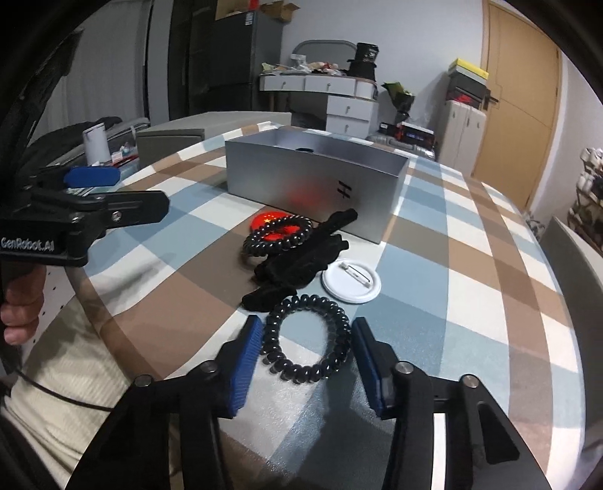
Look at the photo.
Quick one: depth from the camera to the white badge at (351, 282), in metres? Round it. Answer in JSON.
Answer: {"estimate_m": 0.16}
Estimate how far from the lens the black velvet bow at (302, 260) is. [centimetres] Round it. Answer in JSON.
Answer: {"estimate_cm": 15}
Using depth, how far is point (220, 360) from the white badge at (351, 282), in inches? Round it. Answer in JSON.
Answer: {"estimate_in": 4}
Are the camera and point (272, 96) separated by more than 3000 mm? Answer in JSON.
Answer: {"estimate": false}
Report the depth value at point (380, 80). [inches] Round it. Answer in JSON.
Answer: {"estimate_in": 60}
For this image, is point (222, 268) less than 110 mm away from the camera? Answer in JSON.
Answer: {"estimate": false}
